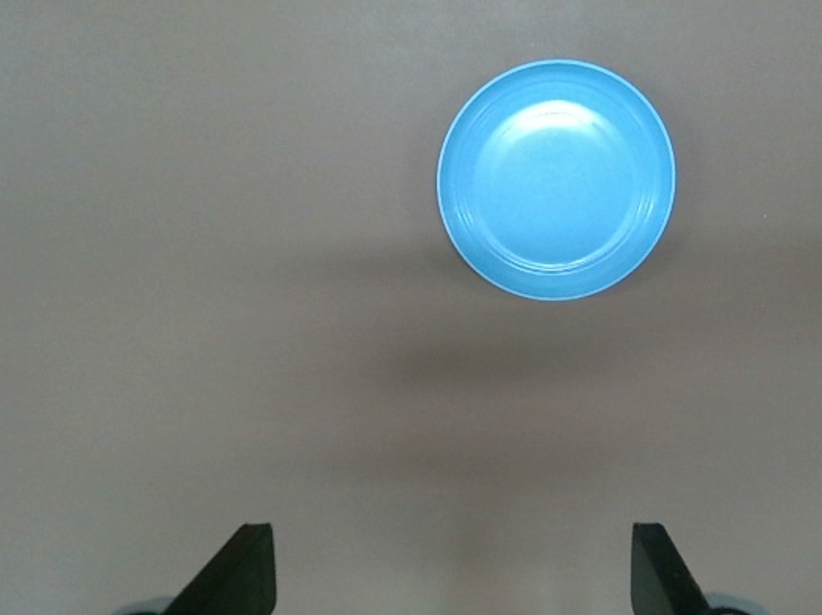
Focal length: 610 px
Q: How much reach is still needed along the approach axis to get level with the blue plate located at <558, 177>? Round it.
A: Approx. 37 cm.
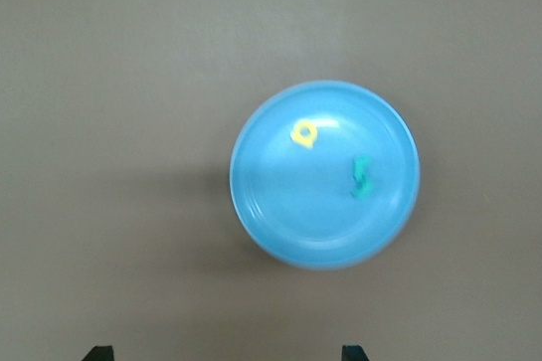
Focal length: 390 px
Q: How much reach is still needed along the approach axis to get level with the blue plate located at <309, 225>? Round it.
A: Approx. 27 cm.
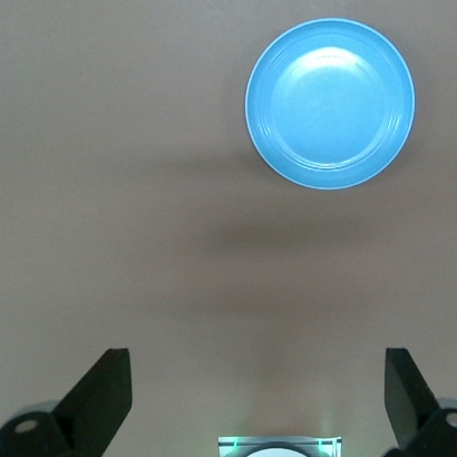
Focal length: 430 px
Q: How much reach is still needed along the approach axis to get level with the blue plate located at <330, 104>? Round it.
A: Approx. 37 cm.
